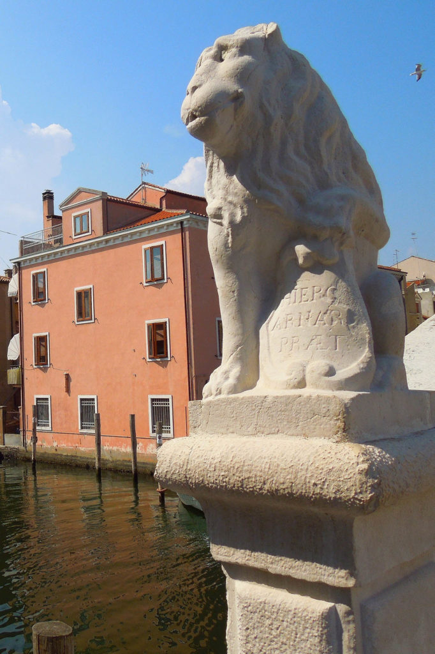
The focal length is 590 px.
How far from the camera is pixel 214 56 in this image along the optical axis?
2.20 meters

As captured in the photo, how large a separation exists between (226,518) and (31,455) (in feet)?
79.0

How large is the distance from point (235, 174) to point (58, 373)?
22822 mm

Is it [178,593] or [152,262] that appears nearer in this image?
[178,593]

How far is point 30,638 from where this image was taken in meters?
7.75

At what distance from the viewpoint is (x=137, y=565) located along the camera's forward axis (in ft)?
34.1

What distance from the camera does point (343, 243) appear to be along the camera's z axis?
2.16m

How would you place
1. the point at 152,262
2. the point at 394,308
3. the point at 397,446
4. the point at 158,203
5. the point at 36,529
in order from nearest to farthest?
the point at 397,446
the point at 394,308
the point at 36,529
the point at 152,262
the point at 158,203

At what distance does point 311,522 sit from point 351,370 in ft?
1.66

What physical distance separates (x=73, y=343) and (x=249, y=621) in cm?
2217

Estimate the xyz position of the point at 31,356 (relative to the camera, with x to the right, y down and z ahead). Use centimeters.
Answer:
(-796, 124, 2534)

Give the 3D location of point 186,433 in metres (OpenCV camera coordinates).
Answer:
(-0.98, 3.35, 18.67)

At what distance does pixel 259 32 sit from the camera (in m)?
2.24

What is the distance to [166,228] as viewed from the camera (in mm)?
20047

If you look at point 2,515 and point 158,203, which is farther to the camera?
point 158,203

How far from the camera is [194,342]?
19156 millimetres

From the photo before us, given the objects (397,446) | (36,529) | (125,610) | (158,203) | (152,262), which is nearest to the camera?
(397,446)

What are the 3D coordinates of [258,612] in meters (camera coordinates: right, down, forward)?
(0.14, 0.98, 2.03)

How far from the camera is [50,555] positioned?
11.3m

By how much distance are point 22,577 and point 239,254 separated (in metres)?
9.59

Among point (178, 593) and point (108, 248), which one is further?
point (108, 248)

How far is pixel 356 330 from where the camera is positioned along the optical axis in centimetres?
206

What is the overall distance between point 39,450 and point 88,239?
898 cm
